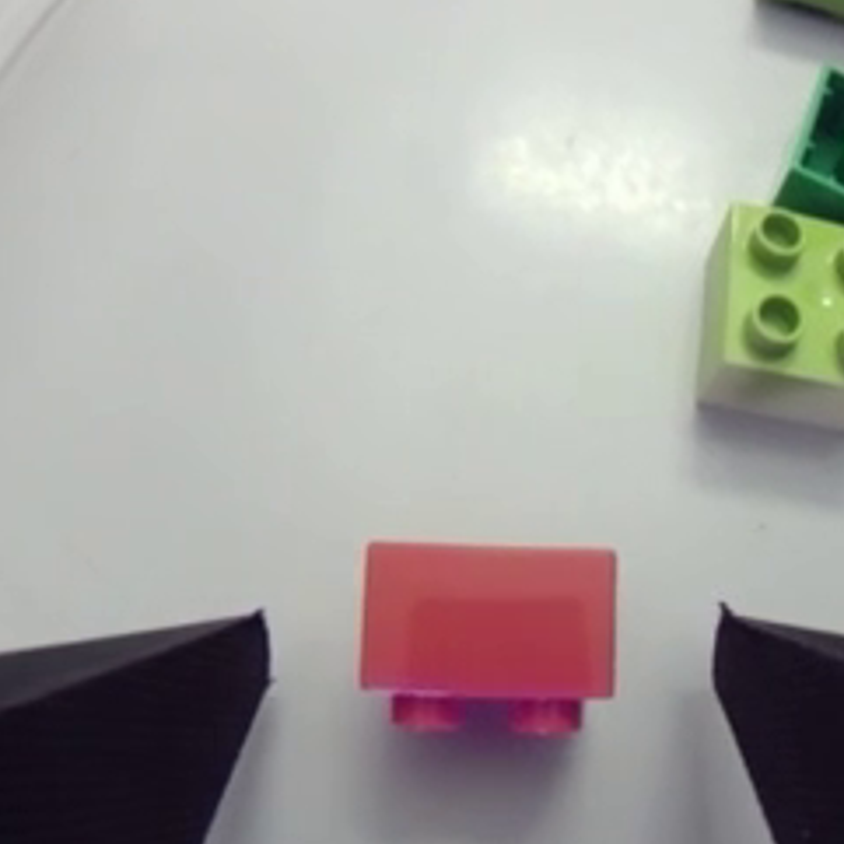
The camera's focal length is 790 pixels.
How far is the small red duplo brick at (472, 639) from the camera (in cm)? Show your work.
True size ~ 3.1 cm
Endpoints: (363, 636), (615, 644)
Apparent size = sqrt((615 - 363)**2 + (644 - 636)**2) = 252 px
Distance from the camera = focal length * true size / apparent size = 790 * 3.1 / 252 = 9.7 cm
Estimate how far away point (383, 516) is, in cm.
13.1
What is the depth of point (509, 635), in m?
0.10
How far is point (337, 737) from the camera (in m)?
0.12
